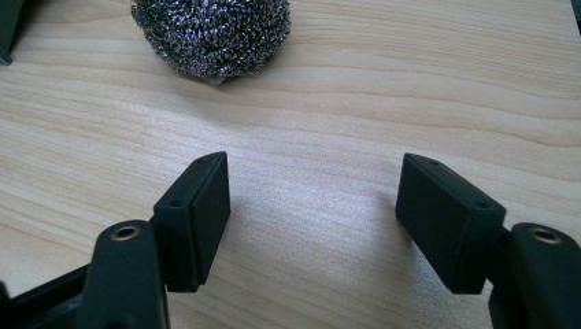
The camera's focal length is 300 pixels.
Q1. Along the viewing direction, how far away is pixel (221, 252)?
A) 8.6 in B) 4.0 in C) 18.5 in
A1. B)

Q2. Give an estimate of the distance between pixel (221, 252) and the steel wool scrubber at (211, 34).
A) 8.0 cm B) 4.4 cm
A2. A)

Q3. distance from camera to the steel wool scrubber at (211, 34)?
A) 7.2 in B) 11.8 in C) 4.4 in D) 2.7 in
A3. C)

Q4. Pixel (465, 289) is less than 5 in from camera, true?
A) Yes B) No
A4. A)

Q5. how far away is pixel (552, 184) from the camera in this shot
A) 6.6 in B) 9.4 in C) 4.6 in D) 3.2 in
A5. C)

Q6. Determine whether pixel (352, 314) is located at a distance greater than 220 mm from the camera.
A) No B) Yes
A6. A)

